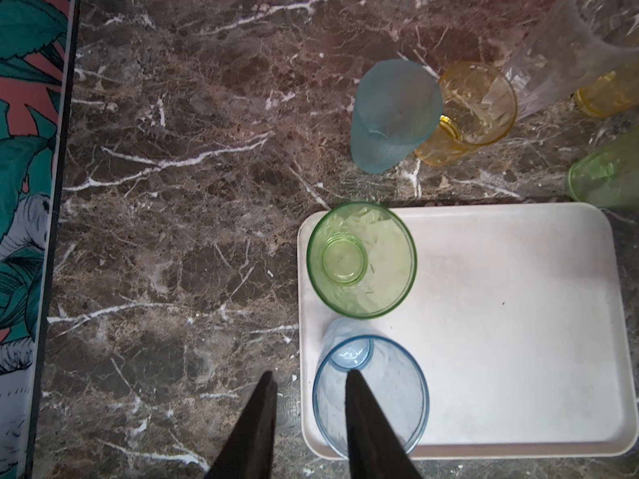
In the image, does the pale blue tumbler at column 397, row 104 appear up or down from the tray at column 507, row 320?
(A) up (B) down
A
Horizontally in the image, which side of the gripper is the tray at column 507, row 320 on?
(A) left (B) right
B
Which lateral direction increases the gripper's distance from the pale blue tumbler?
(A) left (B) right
A
